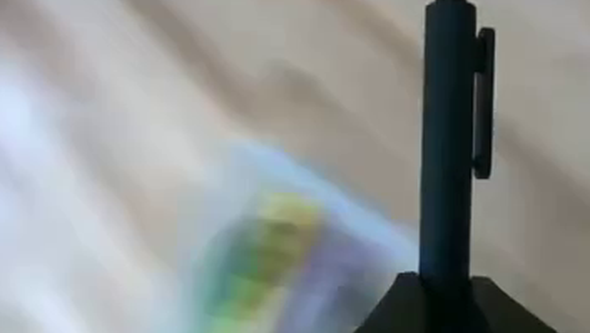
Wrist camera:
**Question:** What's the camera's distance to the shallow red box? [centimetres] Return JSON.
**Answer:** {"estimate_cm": null}

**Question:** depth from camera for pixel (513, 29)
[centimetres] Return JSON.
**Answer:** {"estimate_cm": 19.5}

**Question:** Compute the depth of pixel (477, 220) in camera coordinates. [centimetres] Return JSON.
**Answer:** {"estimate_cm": 20.2}

